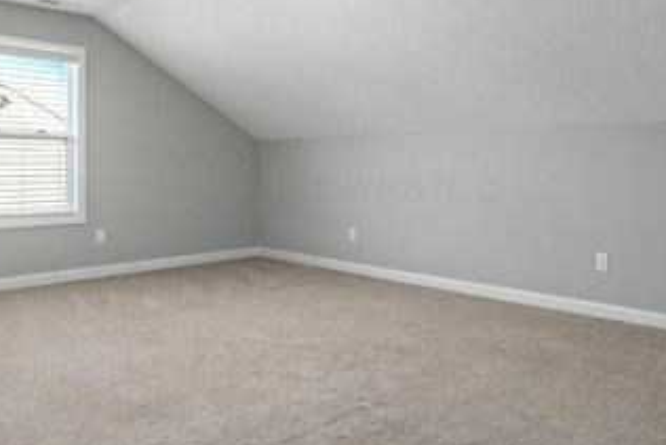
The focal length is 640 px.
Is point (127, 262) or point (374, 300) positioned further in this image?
point (127, 262)

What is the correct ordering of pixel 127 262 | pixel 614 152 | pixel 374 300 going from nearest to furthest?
pixel 614 152, pixel 374 300, pixel 127 262

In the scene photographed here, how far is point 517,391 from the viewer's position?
9.69 feet

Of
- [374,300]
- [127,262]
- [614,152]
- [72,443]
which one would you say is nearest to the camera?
[72,443]

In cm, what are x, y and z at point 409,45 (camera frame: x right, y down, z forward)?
(51, -116, 410)

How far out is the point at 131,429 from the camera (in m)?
2.65

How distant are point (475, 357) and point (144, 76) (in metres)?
4.08

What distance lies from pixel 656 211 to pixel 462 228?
151cm

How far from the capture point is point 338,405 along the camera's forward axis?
2.83 m

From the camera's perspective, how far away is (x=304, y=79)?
518 cm

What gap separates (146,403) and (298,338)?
115 centimetres

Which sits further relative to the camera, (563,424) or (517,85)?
(517,85)

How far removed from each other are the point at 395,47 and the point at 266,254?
3.30m

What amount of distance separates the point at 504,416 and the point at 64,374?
2.13 metres

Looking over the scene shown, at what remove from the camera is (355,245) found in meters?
5.99

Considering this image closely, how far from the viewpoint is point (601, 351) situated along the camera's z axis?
3498 mm

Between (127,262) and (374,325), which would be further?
(127,262)

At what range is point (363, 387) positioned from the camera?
3.05 meters

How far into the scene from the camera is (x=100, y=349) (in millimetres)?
3746

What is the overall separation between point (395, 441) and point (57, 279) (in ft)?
13.2

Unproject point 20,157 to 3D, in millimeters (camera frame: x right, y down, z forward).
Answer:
(-2545, -547, 5415)

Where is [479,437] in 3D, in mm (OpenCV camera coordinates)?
(565, 815, 2485)

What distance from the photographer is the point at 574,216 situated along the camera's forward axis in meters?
4.32
